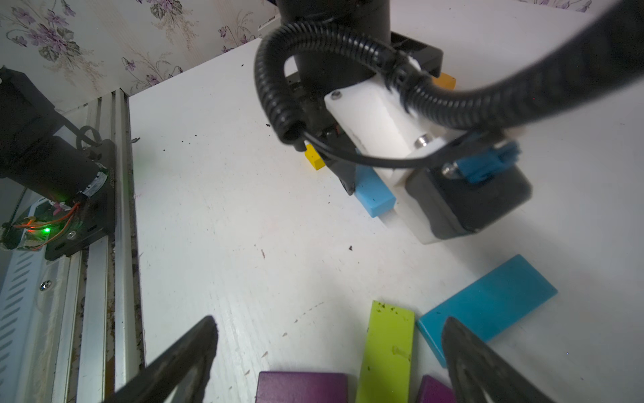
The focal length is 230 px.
farther from viewpoint the point at 229,361 vs the point at 60,163 - The point at 60,163.
3D distance between the point at 575,295 and the point at 60,163 - 20 inches.
camera range to the point at 121,31 - 18 inches.
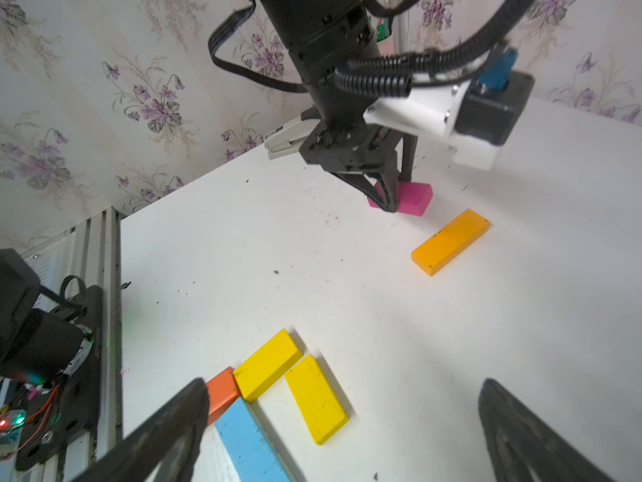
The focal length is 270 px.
farther from viewpoint the point at 275,326 vs the point at 567,118 - The point at 567,118.
3D distance between the point at 89,131 and the point at 81,179 - 3 inches.
camera range to the point at 267,192 - 18 inches.
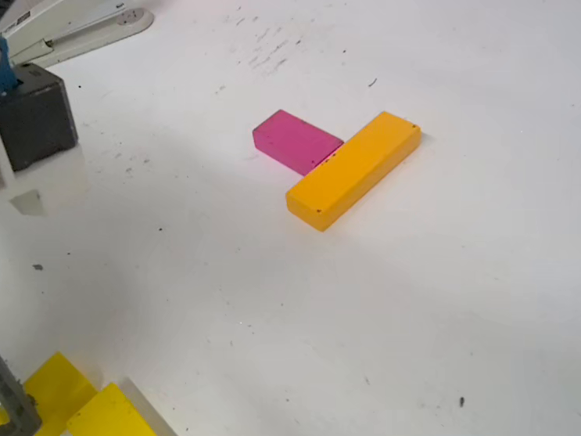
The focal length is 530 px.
farther from viewpoint the point at 411,167 vs the point at 523,277 - The point at 411,167.
3D distance between the point at 478,367 and the point at 439,162 - 5 inches.
camera range to the point at 478,367 - 10 inches.
